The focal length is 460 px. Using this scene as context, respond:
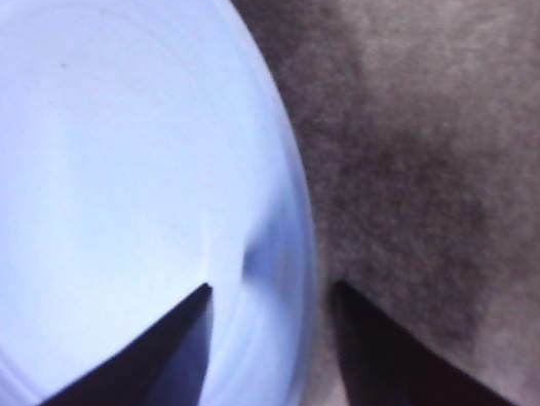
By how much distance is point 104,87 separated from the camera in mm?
146

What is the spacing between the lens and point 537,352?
0.10 m

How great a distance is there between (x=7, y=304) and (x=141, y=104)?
0.319 ft

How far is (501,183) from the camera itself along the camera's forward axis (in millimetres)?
103

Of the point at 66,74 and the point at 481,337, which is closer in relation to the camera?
the point at 481,337

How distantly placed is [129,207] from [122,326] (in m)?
0.04

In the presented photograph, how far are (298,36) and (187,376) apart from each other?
0.09m

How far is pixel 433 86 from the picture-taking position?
0.11 metres

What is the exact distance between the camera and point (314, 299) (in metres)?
0.12

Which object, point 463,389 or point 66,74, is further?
point 66,74

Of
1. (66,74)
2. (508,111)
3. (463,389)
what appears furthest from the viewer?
(66,74)

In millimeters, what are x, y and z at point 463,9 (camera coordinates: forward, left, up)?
(101, -43, 42)

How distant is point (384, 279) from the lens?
11.8 cm

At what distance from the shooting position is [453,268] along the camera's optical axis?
4.35 inches

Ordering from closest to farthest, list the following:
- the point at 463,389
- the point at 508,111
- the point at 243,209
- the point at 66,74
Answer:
the point at 463,389 < the point at 508,111 < the point at 243,209 < the point at 66,74

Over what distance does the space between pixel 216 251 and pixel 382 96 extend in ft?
0.21

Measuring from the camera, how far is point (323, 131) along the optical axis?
0.12 metres

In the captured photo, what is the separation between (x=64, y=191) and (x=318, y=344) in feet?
0.33

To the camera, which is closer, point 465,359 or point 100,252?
point 465,359

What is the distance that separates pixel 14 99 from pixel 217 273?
9.8 cm

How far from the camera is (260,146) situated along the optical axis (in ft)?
0.41

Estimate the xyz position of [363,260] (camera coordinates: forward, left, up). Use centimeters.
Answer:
(12.0, -2.4, -1.5)

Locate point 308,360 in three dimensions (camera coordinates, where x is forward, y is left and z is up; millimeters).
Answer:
(131, -11, -44)
